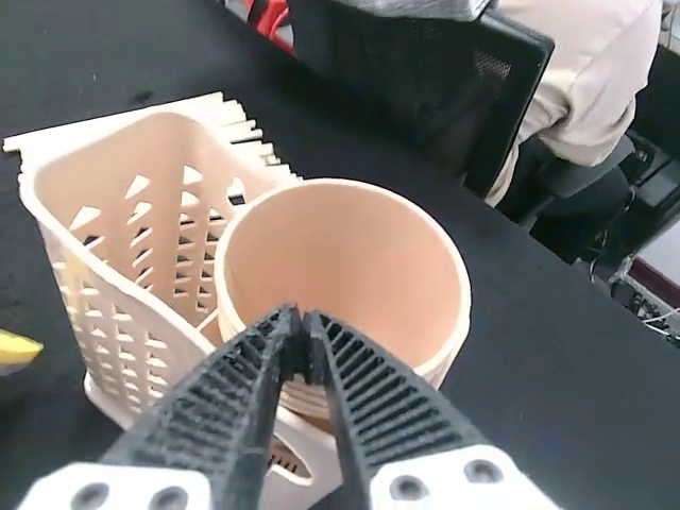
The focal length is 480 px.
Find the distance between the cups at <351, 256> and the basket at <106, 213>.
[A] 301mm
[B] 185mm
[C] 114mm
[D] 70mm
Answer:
[C] 114mm
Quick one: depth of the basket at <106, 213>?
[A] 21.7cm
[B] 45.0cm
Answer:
[A] 21.7cm
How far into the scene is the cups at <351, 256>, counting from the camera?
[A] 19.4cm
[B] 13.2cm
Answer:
[A] 19.4cm
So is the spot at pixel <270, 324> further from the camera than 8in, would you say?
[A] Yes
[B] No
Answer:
[B] No
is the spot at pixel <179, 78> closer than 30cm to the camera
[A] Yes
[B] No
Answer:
[B] No
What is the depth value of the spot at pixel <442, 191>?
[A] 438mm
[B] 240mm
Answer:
[A] 438mm
